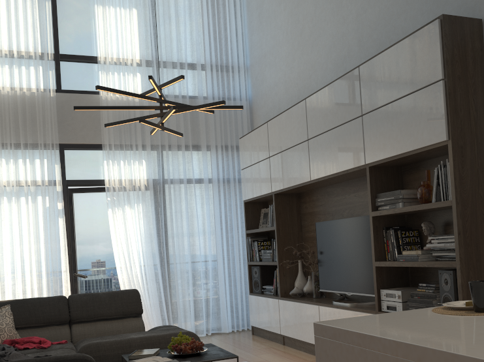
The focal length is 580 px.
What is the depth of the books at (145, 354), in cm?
428.5
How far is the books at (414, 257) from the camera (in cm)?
422.9
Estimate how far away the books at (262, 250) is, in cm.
708.6
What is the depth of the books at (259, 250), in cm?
718.7
